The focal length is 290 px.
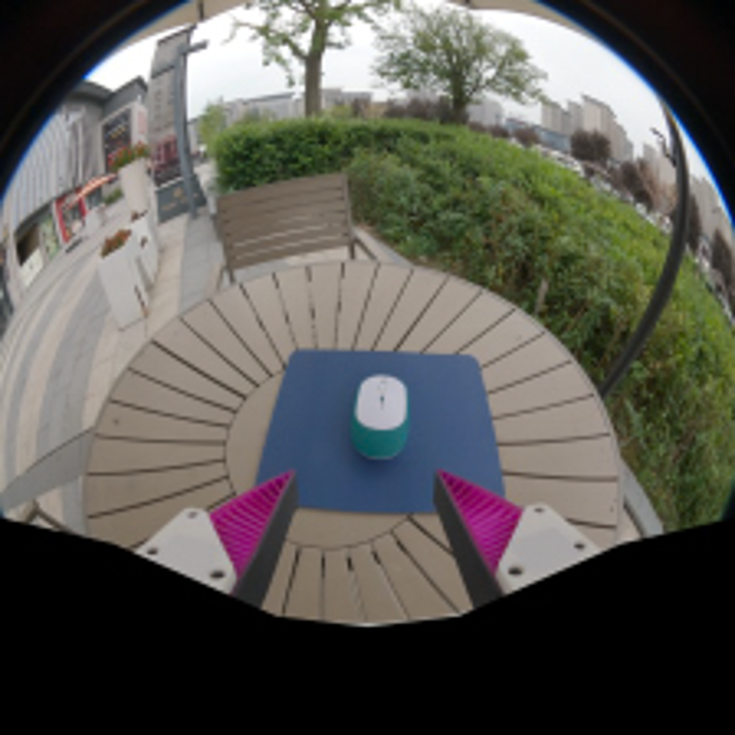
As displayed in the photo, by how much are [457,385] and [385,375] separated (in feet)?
0.305

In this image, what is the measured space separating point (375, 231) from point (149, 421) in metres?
2.358

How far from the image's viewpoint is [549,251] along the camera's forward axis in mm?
1284

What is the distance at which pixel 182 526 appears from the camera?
76mm

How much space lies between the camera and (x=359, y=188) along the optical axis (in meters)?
2.345

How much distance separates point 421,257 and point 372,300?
5.717 ft

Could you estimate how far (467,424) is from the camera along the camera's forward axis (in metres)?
0.314

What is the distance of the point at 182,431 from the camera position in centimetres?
30.5

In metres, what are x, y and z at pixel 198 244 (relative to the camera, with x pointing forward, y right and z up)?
(2.522, -1.847, 1.329)

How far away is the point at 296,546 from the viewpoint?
22.8cm

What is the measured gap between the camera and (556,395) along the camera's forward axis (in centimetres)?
34.2

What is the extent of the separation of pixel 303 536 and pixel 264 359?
246 mm

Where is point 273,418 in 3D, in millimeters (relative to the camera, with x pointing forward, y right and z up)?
(321, -110, -61)

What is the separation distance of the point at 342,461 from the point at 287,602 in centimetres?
16.4

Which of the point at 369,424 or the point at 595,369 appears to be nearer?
the point at 369,424

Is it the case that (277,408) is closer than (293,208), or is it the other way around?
(277,408)

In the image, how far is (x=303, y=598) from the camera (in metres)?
0.191

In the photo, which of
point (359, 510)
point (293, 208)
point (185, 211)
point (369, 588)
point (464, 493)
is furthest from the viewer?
point (185, 211)

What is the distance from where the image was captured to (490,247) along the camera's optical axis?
1602mm

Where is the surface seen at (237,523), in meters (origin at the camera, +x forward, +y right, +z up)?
(0.091, -0.051, -0.061)

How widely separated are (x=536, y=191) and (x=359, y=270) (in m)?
1.846

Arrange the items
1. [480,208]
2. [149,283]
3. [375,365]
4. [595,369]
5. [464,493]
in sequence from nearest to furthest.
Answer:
[464,493]
[375,365]
[595,369]
[480,208]
[149,283]

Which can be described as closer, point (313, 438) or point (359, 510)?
point (359, 510)
